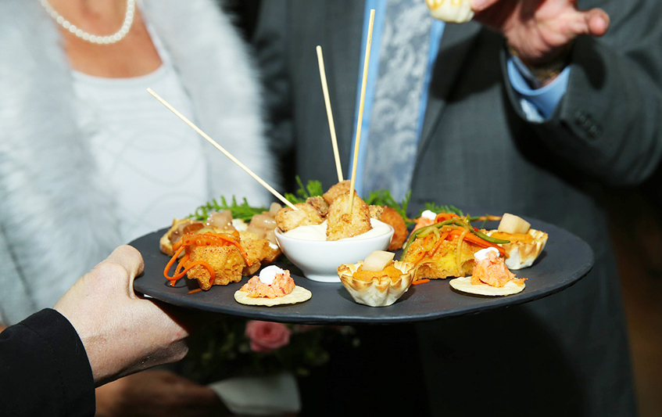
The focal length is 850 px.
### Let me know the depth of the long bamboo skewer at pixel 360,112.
About 24.8 in.

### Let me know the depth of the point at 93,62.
About 32.6 in.

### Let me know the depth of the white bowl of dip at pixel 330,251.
About 24.3 in.

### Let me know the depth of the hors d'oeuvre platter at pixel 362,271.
About 23.4 in.

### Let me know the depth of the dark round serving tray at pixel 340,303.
About 23.2 in.

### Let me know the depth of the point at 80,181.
About 31.9 in.

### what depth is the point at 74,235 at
About 31.9 in from the camera.

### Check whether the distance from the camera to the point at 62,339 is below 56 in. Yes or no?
Yes

